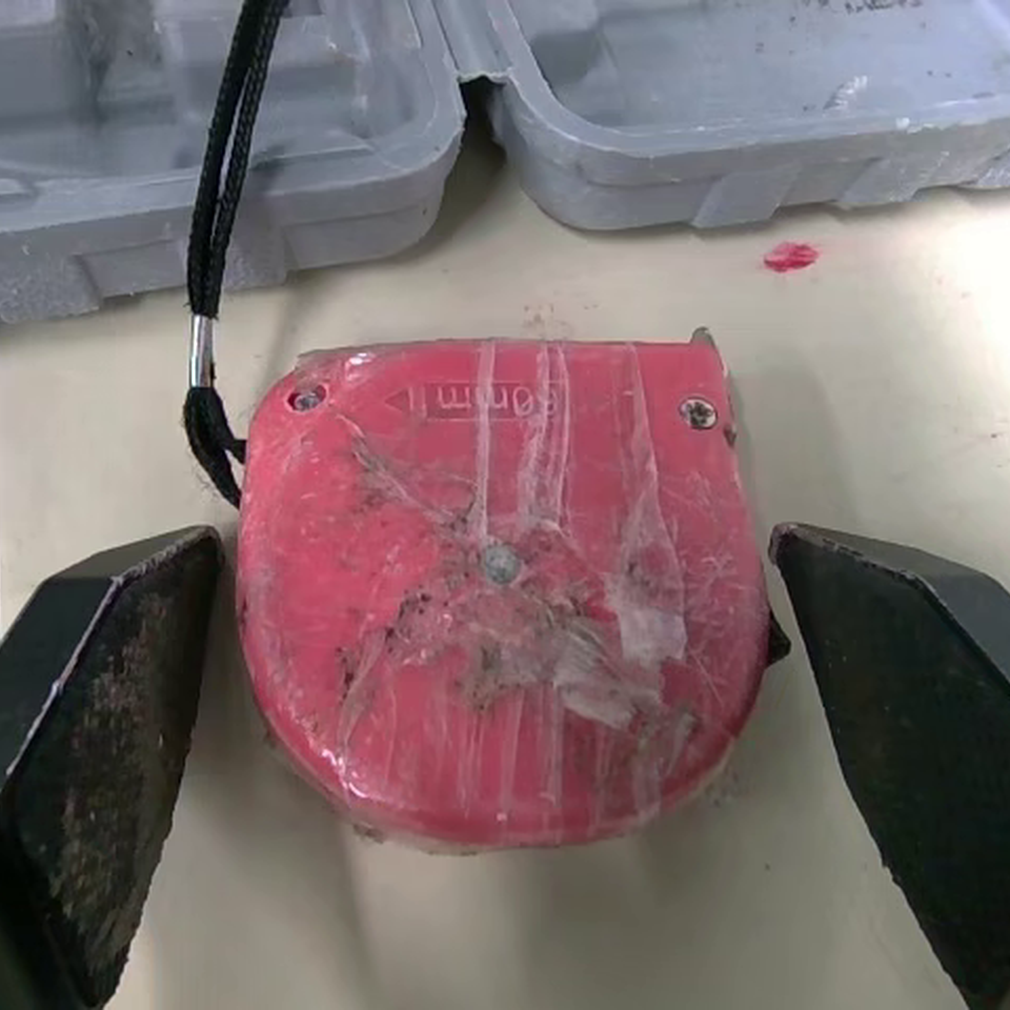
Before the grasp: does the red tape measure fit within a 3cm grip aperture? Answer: Nope.
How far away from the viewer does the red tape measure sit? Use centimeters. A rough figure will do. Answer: The depth is 8cm.
